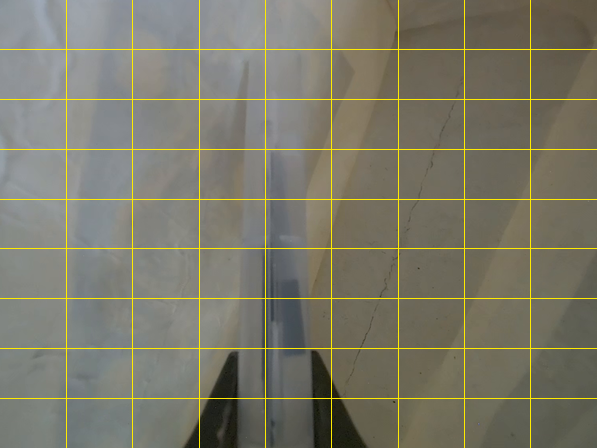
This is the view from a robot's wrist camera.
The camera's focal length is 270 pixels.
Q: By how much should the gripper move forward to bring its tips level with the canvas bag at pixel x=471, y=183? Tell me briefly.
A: 4.8 in ahead.
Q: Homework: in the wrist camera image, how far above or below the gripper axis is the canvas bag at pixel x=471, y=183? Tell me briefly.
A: Roughly 0.7 in up.
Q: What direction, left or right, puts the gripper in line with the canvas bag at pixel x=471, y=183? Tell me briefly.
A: Right, judging by the image.
